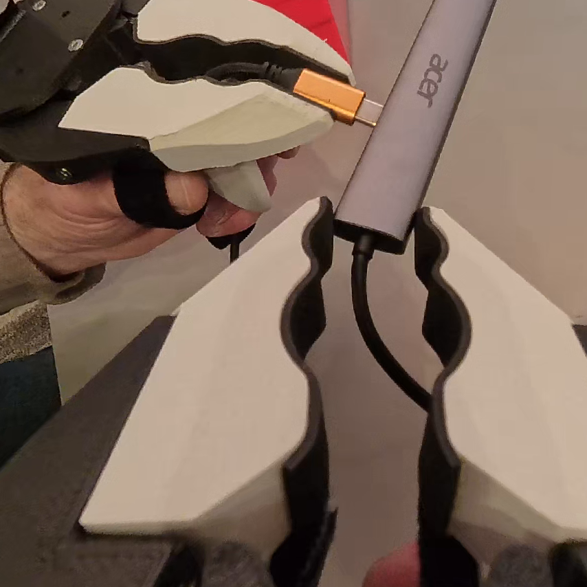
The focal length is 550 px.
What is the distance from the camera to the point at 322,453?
3.19 inches

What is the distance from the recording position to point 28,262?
29.9 centimetres

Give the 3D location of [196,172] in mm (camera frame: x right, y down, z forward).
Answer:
(-32, -43, 201)

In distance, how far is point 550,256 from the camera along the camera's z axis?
0.26 metres

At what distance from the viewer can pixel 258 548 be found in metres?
0.07

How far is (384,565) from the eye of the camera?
0.21 m

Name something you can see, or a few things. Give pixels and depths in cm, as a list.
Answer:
- orange-shelled USB-C plug [330,96]: 16.6 cm
- slim grey hub [418,104]: 16.2 cm

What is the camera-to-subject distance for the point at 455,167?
1.095ft

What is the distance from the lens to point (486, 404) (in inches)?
3.00

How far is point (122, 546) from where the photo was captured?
0.218 feet
